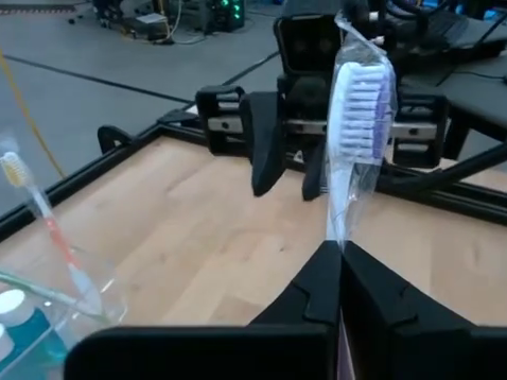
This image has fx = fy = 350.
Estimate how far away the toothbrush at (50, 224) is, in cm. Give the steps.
Actual size ≈ 16.6 cm
Edge pixels: (5, 154), (102, 306)
Size in the image = √((102 - 5)² + (306 - 154)²) = 180 px
Distance = focal length × actual size / size in the image = 350 × 16.6 / 180 = 32.3 cm
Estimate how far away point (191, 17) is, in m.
4.130
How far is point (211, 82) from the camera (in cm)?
297.8
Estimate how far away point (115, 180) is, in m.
0.550
